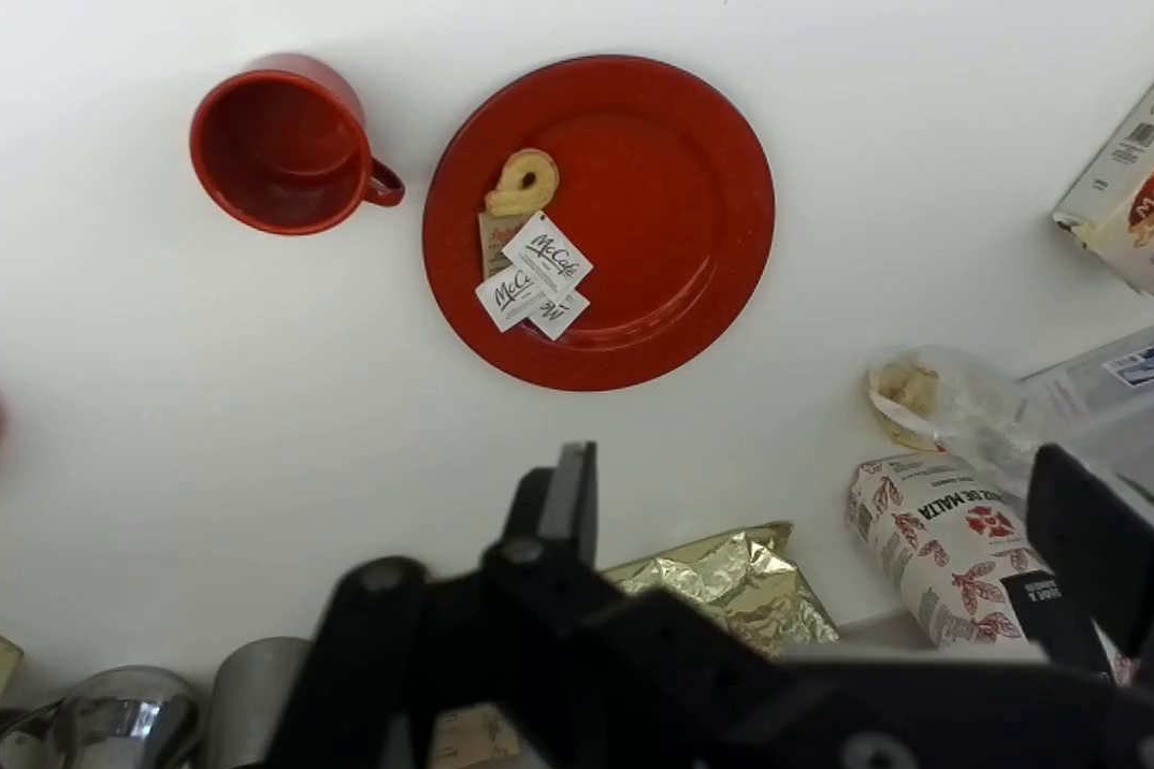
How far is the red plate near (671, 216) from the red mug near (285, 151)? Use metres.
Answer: 0.25 metres
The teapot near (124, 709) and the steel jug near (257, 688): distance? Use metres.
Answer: 0.11 metres
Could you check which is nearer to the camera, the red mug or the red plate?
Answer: the red mug
